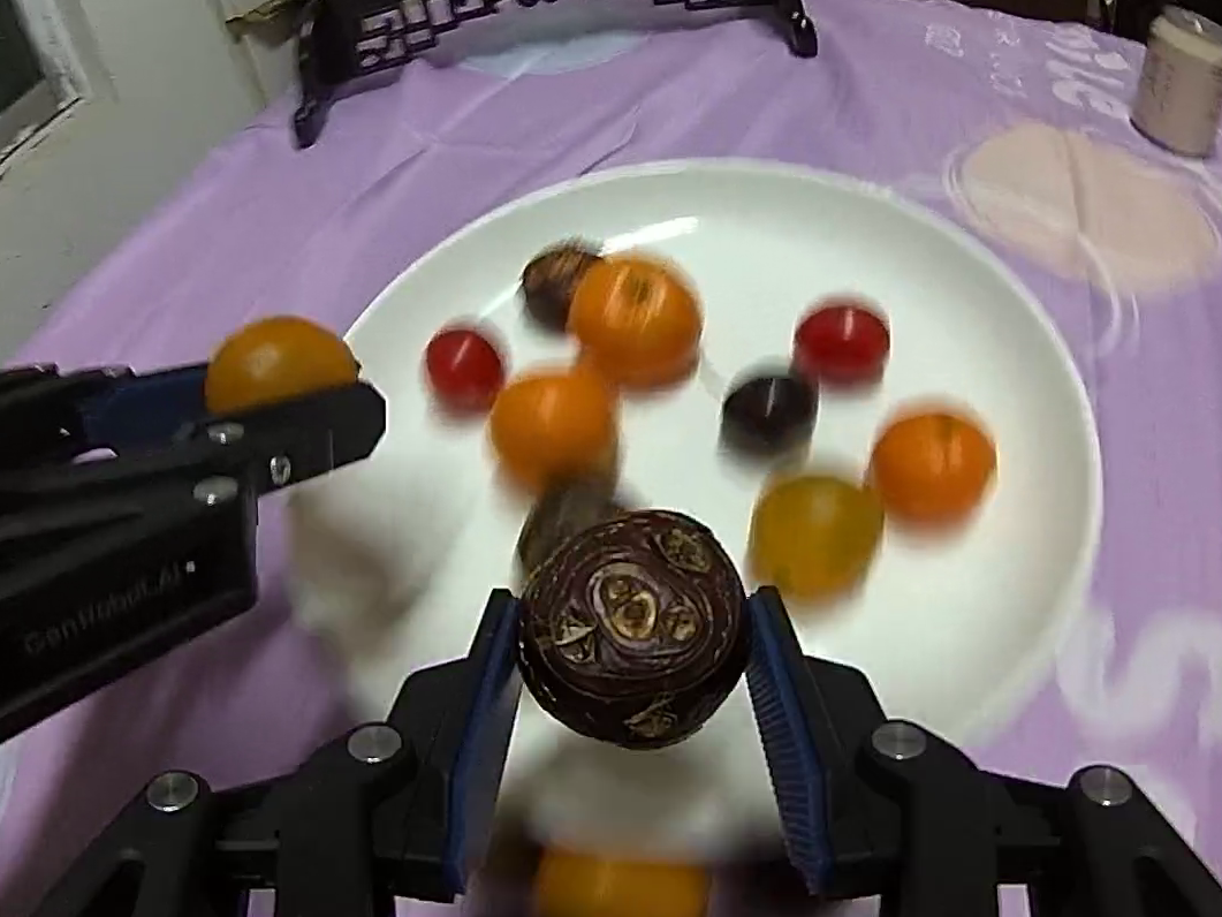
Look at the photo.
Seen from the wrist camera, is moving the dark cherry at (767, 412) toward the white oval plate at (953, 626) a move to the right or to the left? Right
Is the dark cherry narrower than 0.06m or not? Yes
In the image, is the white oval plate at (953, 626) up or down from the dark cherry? Down
